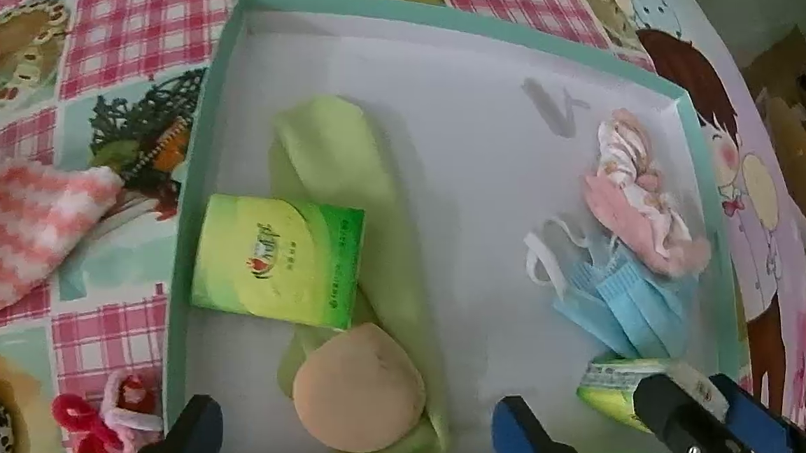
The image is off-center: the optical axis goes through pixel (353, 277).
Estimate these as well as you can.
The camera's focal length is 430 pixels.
In inches, what is the displacement from the camera's optical center to the tan teardrop-shaped sponge? Use the axes x right, y down, z forward.

(0.1, 1.5, 6.4)

